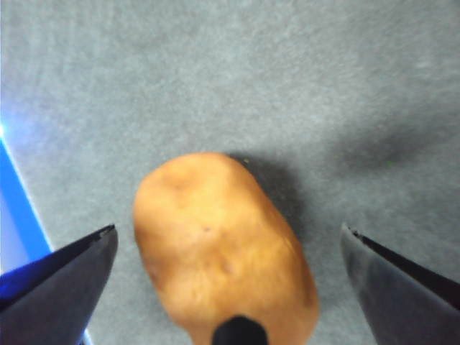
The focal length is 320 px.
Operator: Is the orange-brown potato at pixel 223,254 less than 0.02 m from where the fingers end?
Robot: no
